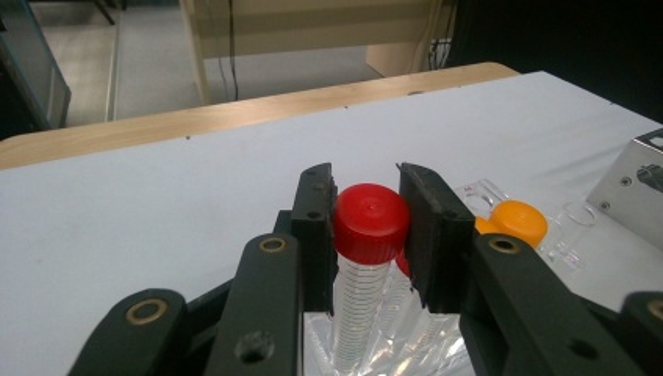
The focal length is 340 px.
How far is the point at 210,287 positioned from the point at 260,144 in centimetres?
18.0

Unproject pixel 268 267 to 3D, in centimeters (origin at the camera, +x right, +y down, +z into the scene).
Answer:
(-1.2, 1.5, 6.5)

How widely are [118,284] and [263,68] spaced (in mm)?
2163

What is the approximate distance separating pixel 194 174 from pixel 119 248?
9.7 cm

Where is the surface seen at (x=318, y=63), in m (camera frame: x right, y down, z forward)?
(-0.089, -0.853, 2.327)

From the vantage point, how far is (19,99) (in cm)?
109.7

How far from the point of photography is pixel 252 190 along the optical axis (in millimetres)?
319

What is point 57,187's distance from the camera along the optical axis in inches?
11.98

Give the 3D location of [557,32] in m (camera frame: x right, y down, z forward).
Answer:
(0.707, -0.487, 1.052)

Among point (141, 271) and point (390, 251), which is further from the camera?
point (141, 271)

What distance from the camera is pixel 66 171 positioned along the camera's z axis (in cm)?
32.1

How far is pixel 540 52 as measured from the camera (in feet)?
3.668

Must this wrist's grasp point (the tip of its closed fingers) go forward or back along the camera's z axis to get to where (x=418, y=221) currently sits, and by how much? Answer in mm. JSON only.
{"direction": "back", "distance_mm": 21}

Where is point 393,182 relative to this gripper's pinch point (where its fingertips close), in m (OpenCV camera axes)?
(0.052, -0.007, 0.228)

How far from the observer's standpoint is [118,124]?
0.425 m

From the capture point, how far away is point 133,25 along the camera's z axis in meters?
2.824

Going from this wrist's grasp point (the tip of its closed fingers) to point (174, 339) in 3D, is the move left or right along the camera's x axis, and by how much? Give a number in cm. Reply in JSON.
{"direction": "left", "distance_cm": 3.5}

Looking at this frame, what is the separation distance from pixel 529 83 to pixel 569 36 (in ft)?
2.203

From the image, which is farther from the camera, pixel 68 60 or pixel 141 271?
pixel 68 60

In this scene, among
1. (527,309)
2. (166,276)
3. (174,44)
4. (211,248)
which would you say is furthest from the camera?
(174,44)

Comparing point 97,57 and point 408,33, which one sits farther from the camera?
point 97,57

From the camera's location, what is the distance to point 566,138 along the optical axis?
425 millimetres

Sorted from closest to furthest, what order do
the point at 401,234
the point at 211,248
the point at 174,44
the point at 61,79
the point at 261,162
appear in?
1. the point at 401,234
2. the point at 211,248
3. the point at 261,162
4. the point at 61,79
5. the point at 174,44

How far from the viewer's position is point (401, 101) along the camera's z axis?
477 millimetres

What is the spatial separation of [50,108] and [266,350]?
1751 millimetres

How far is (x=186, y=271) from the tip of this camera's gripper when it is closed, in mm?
188

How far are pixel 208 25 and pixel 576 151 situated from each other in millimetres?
1388
